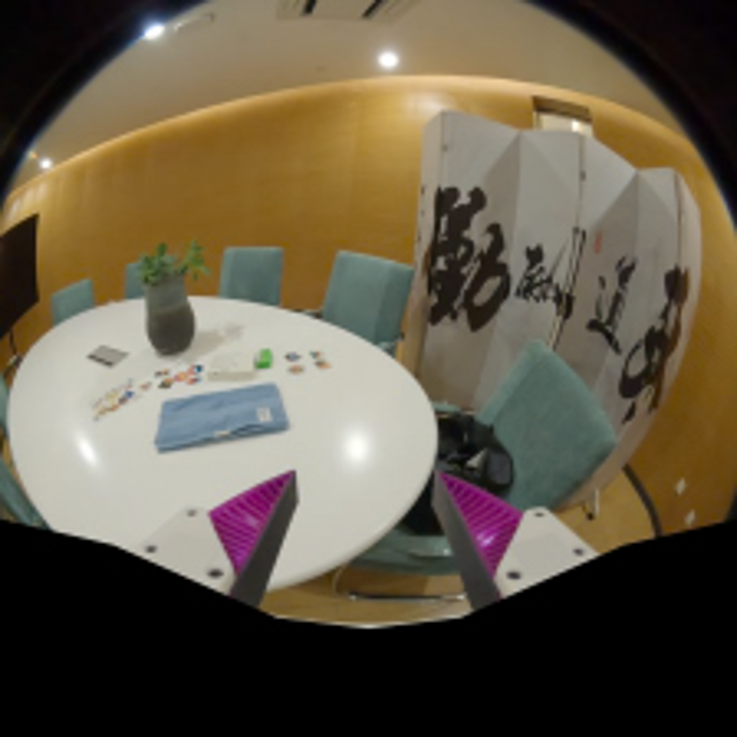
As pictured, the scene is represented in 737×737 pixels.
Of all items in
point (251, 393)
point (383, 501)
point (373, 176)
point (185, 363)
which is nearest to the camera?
point (383, 501)

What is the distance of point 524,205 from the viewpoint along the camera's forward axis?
114.3 centimetres

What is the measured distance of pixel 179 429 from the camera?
0.557m

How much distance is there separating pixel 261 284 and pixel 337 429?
4.563 feet

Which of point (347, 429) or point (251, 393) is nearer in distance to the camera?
point (347, 429)

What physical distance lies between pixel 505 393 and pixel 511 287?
79.7 centimetres

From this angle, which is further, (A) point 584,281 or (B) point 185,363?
(A) point 584,281

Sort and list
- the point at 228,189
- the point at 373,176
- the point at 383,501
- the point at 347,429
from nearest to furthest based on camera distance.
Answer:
the point at 383,501 < the point at 347,429 < the point at 373,176 < the point at 228,189

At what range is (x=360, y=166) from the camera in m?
2.223

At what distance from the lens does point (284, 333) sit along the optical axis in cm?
106.9

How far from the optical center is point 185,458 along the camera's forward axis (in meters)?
0.514

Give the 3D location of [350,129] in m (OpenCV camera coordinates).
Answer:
(-0.178, -2.277, 2.039)

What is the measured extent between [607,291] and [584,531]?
1.504 meters

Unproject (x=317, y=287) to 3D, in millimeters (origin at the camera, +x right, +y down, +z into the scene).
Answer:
(-546, -845, 2949)

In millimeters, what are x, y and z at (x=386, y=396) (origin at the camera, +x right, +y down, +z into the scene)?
(48, 79, 784)

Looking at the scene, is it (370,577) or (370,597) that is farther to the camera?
(370,577)

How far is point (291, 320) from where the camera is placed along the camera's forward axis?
3.876 feet

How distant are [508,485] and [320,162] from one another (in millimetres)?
2954

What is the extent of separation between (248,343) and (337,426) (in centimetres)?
52.8

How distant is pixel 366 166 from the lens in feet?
7.250

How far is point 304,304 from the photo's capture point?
10.073 feet

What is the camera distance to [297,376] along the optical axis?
2.723 ft

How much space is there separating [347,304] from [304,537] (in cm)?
127.7
